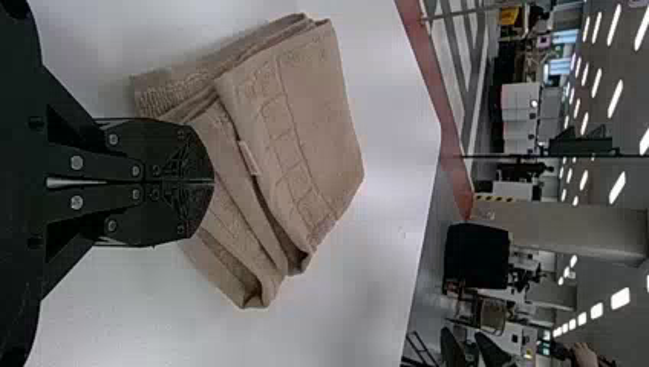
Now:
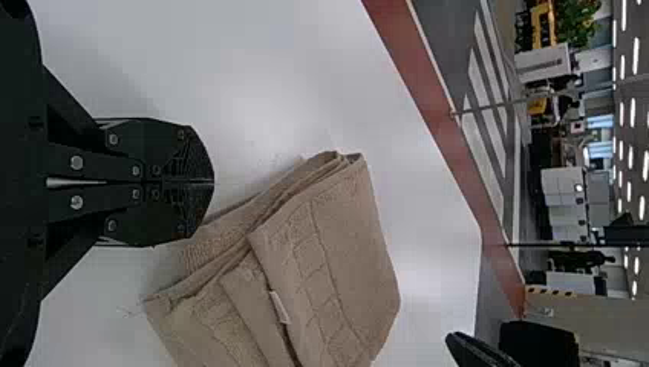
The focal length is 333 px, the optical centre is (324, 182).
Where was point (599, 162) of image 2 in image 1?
[556, 79]
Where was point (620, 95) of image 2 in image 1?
[589, 8]
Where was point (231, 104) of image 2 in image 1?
out of view
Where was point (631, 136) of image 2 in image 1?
[590, 54]
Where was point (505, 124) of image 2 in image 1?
[475, 34]
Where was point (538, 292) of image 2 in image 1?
[484, 199]
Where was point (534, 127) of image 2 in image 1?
[503, 40]
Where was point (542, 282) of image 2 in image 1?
[489, 190]
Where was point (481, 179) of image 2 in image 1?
[445, 92]
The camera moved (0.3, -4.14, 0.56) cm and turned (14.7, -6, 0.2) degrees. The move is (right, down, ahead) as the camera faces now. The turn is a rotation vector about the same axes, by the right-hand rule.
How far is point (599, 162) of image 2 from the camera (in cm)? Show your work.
Same point in image 1: (556, 79)
Lens distortion: small
Corrected for the turn = (556, 79) rotated by (-14.7, 6, -0.2) degrees = (599, 162)
Parallax in x = 599 − 599 = 0 px, too small to triangulate
Estimated depth ≈ 648.1 cm
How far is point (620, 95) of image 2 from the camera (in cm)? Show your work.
Same point in image 1: (589, 8)
Lens distortion: small
Corrected for the turn = (589, 8) rotated by (-14.7, 6, -0.2) degrees = (620, 95)
Parallax in x = 620 − 620 = 0 px, too small to triangulate
Estimated depth ≈ 636.8 cm
